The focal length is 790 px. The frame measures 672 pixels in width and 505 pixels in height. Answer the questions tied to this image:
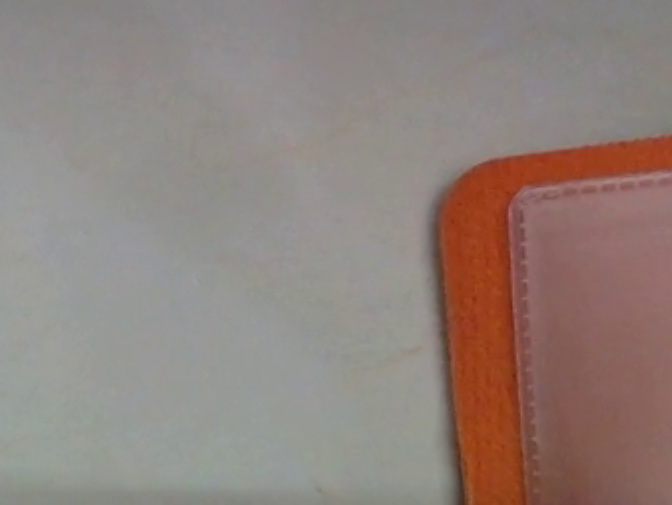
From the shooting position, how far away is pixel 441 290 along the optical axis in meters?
0.097

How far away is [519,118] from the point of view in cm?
9.9

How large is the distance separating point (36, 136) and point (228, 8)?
0.087 feet

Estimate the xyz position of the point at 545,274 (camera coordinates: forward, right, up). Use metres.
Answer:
(0.099, 0.025, -0.003)

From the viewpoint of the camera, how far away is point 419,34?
3.79 inches

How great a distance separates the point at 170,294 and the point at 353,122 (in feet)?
0.097

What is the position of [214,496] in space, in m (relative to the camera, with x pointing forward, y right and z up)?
(0.092, -0.015, -0.029)

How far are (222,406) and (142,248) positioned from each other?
21 millimetres

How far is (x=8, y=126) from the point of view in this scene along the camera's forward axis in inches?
3.40

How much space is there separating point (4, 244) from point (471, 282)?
5.5 cm

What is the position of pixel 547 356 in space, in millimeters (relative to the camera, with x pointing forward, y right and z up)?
(100, 26, -13)

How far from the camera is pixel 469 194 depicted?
9.7 centimetres

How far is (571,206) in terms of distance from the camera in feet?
0.328

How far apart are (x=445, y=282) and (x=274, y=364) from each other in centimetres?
2.3

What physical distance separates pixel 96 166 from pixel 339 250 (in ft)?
0.099

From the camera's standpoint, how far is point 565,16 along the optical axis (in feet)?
0.328

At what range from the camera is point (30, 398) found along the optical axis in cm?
8.7

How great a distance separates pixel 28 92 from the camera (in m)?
0.087
